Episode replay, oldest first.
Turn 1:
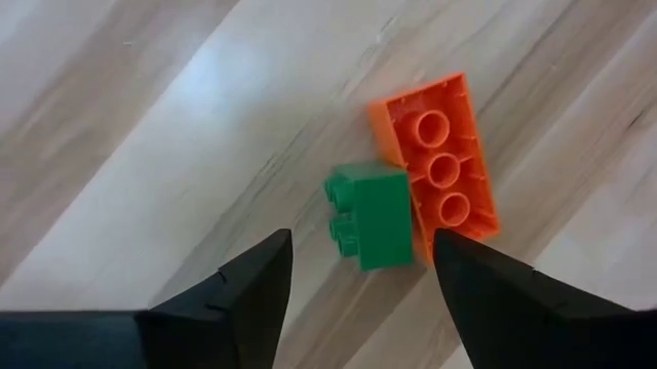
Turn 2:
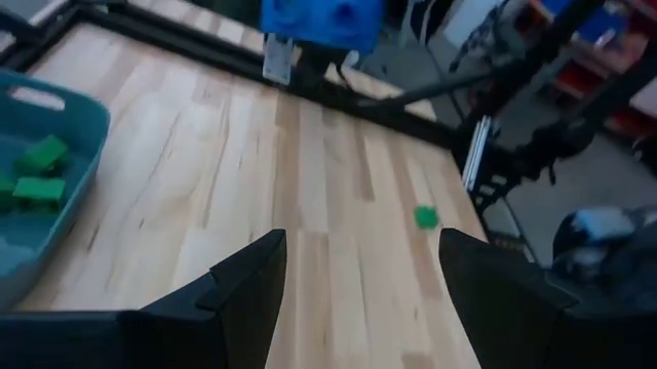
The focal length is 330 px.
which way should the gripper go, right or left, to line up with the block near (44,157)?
left
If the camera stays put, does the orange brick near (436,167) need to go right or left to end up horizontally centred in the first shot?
left
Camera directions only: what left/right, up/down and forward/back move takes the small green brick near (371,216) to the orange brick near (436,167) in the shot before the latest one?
2.7 cm right / 1.7 cm up / 1.5 cm forward
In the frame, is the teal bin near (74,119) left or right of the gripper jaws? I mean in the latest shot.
left
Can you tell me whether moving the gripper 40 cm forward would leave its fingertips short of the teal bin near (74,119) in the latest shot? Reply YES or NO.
NO
